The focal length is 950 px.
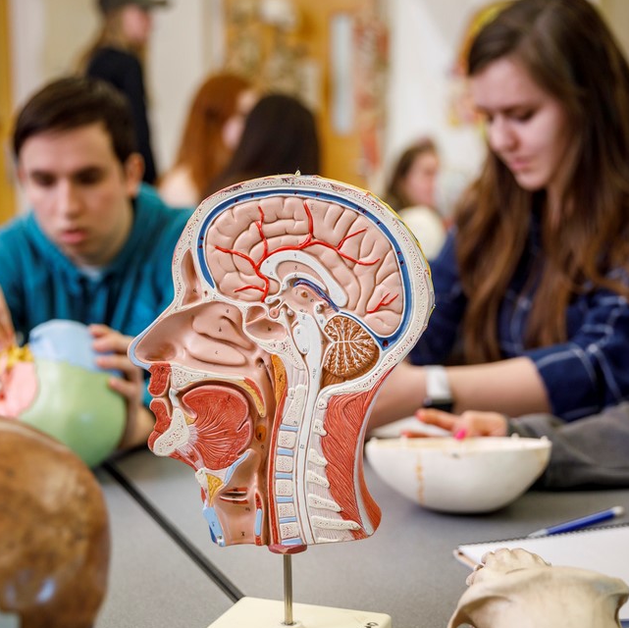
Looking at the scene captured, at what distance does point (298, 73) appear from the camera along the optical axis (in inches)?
225

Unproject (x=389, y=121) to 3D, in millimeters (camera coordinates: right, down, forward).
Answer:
(416, -1077, 5371)

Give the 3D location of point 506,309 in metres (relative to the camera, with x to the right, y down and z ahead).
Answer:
(0.35, -0.01, 1.77)

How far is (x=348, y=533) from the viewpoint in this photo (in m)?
0.78

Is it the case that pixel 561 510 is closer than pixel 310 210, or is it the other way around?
pixel 310 210

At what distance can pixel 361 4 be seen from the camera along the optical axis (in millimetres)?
5668

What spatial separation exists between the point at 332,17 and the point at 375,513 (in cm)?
528

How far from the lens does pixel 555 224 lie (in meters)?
1.72

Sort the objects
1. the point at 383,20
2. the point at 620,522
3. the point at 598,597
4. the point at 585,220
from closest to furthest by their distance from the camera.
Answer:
1. the point at 598,597
2. the point at 620,522
3. the point at 585,220
4. the point at 383,20

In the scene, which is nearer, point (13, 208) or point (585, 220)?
point (585, 220)

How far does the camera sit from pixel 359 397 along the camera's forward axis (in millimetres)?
778

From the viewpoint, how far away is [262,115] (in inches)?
107

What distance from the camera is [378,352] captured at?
78 centimetres

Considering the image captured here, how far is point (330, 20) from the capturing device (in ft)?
18.8

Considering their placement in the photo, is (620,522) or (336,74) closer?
(620,522)

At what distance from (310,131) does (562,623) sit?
232cm

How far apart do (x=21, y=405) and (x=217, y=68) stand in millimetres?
4817

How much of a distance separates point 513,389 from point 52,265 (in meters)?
0.88

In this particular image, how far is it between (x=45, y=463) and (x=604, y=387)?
121 cm

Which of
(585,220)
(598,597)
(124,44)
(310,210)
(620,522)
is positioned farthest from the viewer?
(124,44)

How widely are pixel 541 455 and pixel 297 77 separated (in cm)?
486

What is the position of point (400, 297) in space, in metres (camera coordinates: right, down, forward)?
(0.07, -0.01, 0.75)

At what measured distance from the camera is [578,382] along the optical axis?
5.04 ft
